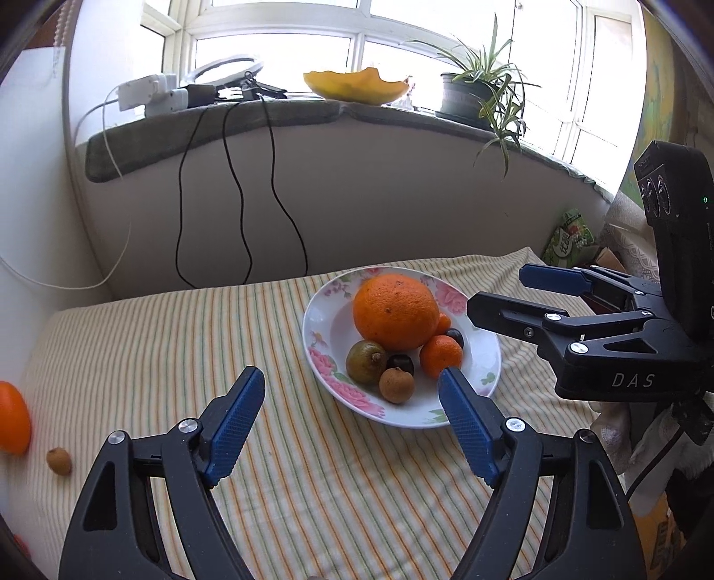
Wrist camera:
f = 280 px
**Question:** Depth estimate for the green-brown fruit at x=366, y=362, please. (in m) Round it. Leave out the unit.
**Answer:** 0.19

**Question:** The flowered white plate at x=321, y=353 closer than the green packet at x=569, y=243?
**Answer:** Yes.

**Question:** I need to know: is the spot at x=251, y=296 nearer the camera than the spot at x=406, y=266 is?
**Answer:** Yes.

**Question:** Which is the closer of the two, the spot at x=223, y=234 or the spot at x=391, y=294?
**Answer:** spot at x=391, y=294

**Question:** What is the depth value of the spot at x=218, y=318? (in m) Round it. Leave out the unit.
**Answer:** 0.25

